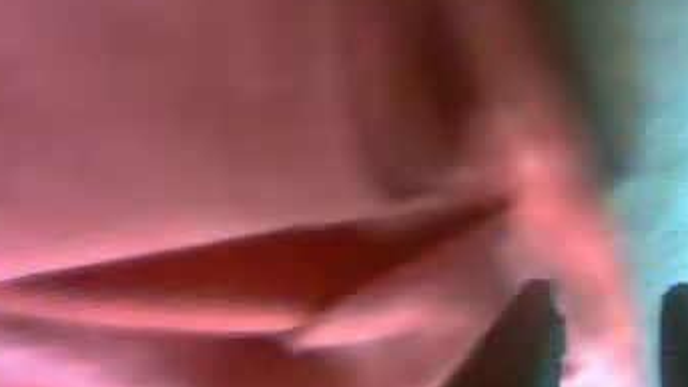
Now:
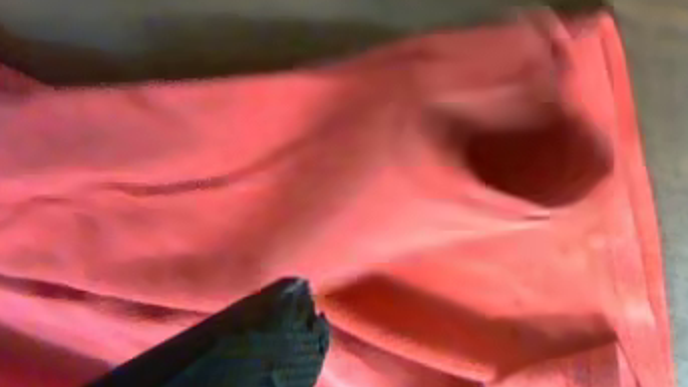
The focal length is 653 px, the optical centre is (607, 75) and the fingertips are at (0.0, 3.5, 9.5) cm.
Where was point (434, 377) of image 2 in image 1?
[201, 346]
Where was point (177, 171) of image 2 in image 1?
out of view
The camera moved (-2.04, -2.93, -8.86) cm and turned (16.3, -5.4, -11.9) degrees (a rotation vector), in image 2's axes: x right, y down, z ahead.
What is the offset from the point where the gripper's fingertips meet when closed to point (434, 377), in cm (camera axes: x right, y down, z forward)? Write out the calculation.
Match in image 1: (201, 346)
Lens distortion: small
Without the rotation = (201, 346) rotated by (-16.3, 5.4, 11.9) degrees = (158, 472)
Shift in x = 158 - 434 = -276 px
Pixels from centre = 158 - 607 = -449 px
Depth = (focal length * move right - pixels from centre * move ahead) / shift = (653 * (-2.04) - (-449) * (-8.86)) / (-276) = (-1332.12 - 3978.14) / (-276) = -5310.26 / (-276) = 19.2 cm
Right of the camera = (x - centre x) * depth / focal length = (434 - 607) * 19.2 / 653 = -5.1 cm
Down from the camera = (y - centre y) * depth / focal length = (377 - 75) * 19.2 / 653 = 8.9 cm
From the fingertips = (right, down, depth) - fingertips = (-5.1, 8.9, 19.2) - (0.0, 3.5, 9.5) = (-5.1, 5.4, 9.7) cm
Between the fingers? no
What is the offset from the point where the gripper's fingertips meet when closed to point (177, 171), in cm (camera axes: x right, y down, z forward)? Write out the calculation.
Match in image 1: out of view, so can't triangulate
Depth by eye: about 18.5 cm
Right of the camera = (x - centre x) * depth / focal length = (177 - 607) * 18.5 / 653 = -12.2 cm
Down from the camera = (y - centre y) * depth / focal length = (171 - 75) * 18.5 / 653 = 2.7 cm
From the fingertips = (right, down, depth) - fingertips = (-12.2, 2.7, 18.5) - (0.0, 3.5, 9.5) = (-12.2, -0.8, 9.0) cm
Between the fingers? no
